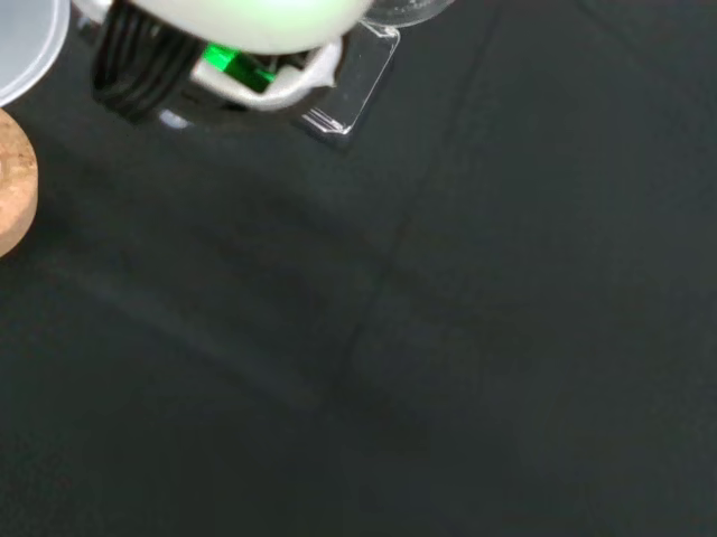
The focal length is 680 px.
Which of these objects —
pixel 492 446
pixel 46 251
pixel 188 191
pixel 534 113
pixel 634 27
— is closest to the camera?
pixel 46 251

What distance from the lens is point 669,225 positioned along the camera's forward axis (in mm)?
529

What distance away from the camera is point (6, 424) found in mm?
304

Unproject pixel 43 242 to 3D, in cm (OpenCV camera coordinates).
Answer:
(-15.4, -1.3, 33.4)

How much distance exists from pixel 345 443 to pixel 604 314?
214 mm

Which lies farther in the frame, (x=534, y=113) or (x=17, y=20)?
(x=534, y=113)

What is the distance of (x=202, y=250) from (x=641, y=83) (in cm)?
40.2

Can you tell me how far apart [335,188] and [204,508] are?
0.193m

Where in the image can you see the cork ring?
(10, 185)

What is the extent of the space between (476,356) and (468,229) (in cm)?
8.4

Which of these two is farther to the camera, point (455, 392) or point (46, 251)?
point (455, 392)

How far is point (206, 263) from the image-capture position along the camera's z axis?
365mm

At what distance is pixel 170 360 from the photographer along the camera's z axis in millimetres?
342

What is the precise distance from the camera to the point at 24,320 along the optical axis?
32.0cm

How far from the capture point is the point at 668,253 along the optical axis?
51.8 cm

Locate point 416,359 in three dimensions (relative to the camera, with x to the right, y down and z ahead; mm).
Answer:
(32, 53, 400)

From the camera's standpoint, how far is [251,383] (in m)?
0.355

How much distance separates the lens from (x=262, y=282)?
0.375m
